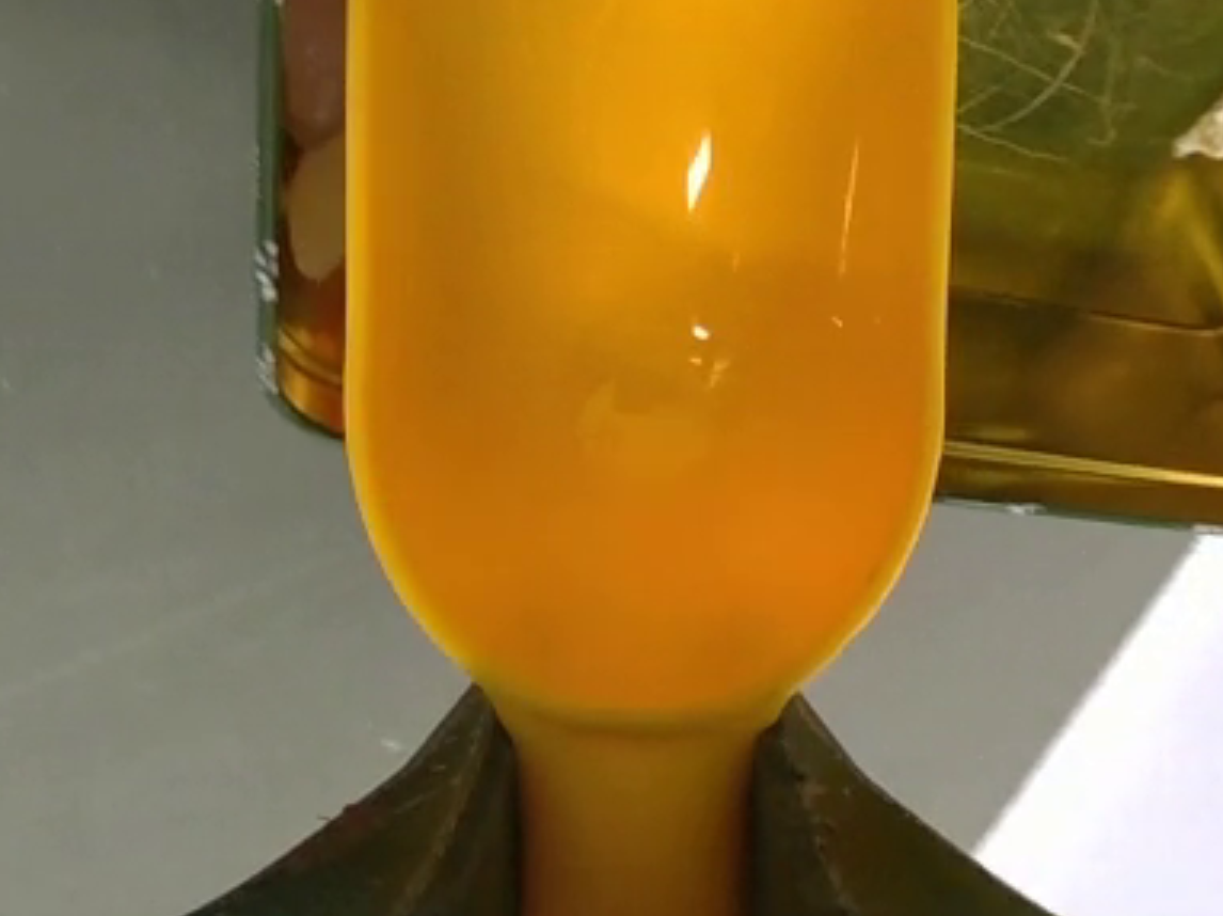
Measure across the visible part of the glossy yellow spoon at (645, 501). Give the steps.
Real span ≈ 5.1 cm
Edge pixels: (358, 499), (925, 504)
Span in the image = sqrt((925 - 358)^2 + (504 - 499)^2) = 567 px
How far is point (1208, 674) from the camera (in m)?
0.525
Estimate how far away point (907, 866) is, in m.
0.089
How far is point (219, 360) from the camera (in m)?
0.209
